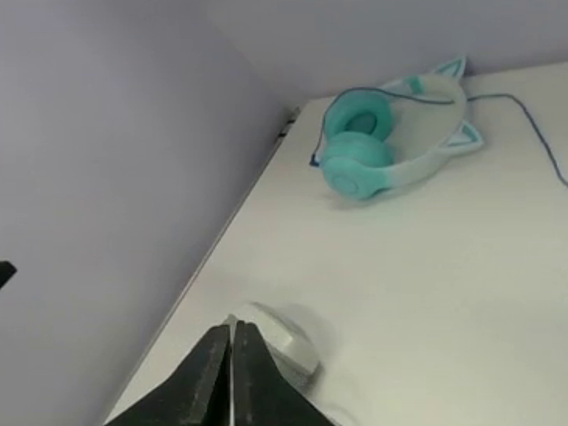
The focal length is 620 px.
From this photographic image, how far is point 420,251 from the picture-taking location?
0.65 m

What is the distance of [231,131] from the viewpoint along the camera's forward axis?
102.5 centimetres

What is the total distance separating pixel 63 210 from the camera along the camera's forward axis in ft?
2.81

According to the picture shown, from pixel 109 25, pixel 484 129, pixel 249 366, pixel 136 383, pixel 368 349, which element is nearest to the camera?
pixel 249 366

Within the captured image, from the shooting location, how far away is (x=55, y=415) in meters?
0.86

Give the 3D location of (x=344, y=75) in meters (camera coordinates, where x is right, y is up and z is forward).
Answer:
(0.089, 0.203, 0.935)

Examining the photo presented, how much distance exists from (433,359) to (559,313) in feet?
0.37

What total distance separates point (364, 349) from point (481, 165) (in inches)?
9.29

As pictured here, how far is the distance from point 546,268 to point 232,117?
2.014 feet

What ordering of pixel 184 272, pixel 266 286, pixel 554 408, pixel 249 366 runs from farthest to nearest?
pixel 184 272
pixel 266 286
pixel 554 408
pixel 249 366

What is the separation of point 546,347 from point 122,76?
2.243 ft

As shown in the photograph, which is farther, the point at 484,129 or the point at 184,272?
the point at 184,272

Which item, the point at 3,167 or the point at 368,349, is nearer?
the point at 368,349

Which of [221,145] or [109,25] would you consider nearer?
[109,25]

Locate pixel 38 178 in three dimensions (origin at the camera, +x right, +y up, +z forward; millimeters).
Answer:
(-339, 48, 836)

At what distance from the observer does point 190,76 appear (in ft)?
3.21

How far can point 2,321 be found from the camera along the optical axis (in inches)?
31.85

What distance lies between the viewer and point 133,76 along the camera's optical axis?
36.14 inches

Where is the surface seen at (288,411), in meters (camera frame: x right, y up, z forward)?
(0.001, -0.029, 0.088)

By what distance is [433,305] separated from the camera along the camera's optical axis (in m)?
0.59

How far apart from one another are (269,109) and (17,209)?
45.5cm

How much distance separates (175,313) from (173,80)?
0.36m

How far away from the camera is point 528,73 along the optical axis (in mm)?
722
